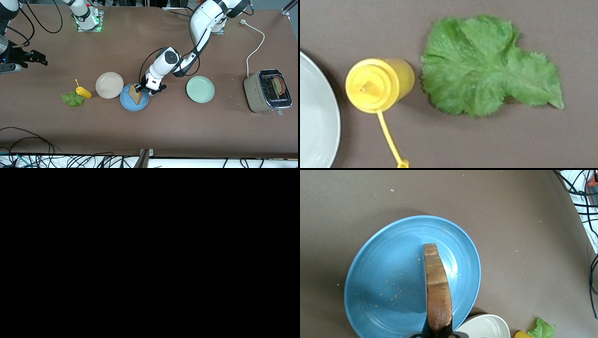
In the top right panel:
Prompt: How far is the ruffled green lettuce leaf at (488,65) from me, looking through this camera?
Response: 20.4 in

Prompt: Measured side to side, is the ruffled green lettuce leaf at (488,65) larger than 2.7 in?
Response: yes

